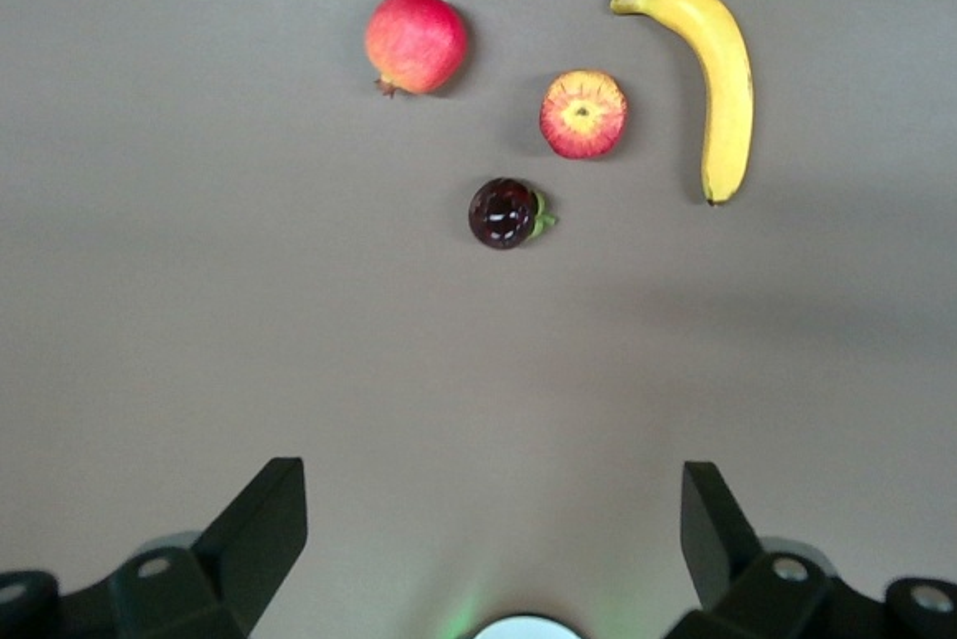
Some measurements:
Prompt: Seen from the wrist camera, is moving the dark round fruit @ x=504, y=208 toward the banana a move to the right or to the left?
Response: right

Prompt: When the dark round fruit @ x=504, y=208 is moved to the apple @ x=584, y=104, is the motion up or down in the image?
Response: up

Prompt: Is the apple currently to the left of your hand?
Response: no

